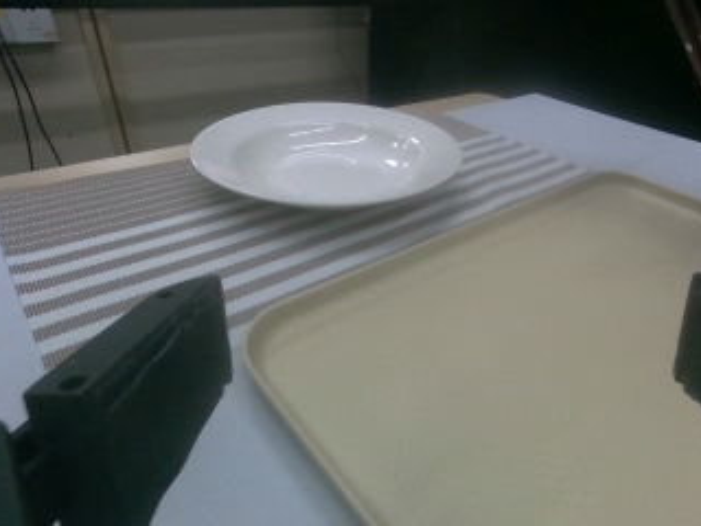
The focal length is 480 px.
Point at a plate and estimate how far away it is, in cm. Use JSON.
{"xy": [334, 156], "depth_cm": 42.9}
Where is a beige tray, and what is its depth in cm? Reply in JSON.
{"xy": [463, 371], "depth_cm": 23.0}
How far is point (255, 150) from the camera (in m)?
0.401
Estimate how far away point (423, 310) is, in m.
0.267
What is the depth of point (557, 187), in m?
0.425
